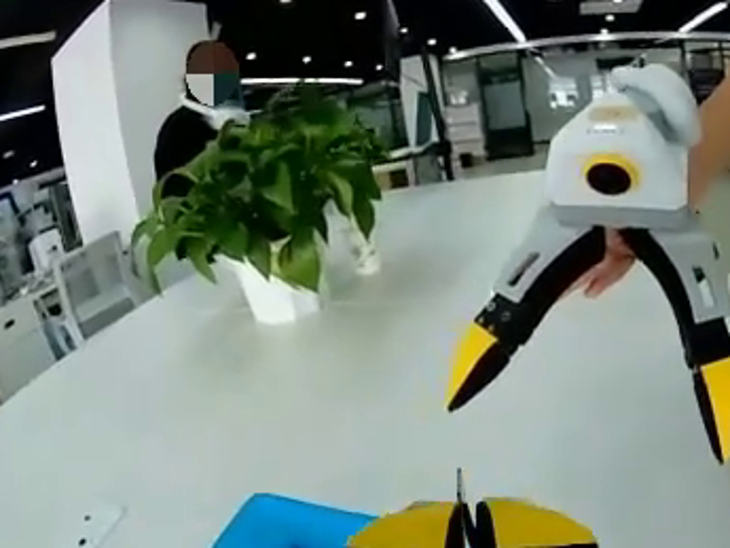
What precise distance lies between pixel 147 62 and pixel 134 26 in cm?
31.9

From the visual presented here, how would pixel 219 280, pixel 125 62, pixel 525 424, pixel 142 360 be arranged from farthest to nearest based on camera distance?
pixel 125 62
pixel 219 280
pixel 142 360
pixel 525 424

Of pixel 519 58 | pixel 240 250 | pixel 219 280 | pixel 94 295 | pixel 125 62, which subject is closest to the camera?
pixel 240 250

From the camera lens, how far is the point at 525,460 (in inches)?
11.36

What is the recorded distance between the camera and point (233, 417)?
0.449 m

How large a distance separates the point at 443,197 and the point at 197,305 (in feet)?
2.763

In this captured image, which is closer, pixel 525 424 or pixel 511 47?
pixel 525 424

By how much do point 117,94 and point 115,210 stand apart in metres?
0.818

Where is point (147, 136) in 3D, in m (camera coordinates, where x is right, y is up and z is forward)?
(-1.604, 0.972, 2.836)

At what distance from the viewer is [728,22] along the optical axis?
374.6cm

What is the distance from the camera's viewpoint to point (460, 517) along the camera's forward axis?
96 mm

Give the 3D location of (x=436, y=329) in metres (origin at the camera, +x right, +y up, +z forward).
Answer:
(0.086, -0.066, 0.531)

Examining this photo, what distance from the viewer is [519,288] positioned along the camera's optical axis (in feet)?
0.765

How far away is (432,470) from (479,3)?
5.451m

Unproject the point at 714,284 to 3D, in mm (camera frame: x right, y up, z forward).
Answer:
(168, -3, 170)

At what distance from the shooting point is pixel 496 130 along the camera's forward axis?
212.09 inches

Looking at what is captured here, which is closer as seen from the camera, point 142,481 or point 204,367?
point 142,481

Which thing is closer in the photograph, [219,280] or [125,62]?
[219,280]

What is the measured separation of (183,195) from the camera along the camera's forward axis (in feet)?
2.130

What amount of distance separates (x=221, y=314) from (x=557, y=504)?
683 mm

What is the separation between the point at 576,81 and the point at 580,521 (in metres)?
5.816

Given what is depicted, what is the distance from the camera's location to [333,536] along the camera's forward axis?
9.21 inches

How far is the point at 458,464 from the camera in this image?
12.06 inches
